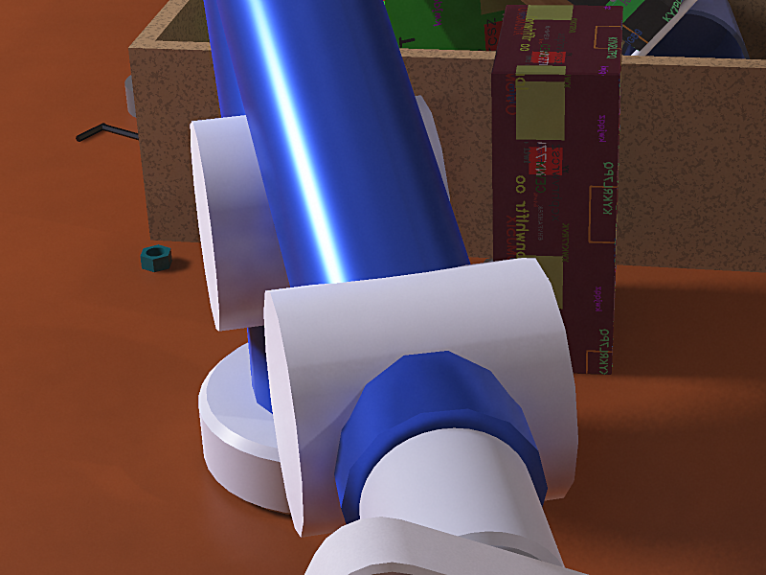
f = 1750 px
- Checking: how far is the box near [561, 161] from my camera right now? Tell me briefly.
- Somewhere near 0.822 meters.
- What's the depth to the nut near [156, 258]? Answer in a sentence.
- I'd say 0.988 meters.
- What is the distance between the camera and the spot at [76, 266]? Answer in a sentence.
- The spot at [76, 266] sits about 1.001 meters away.
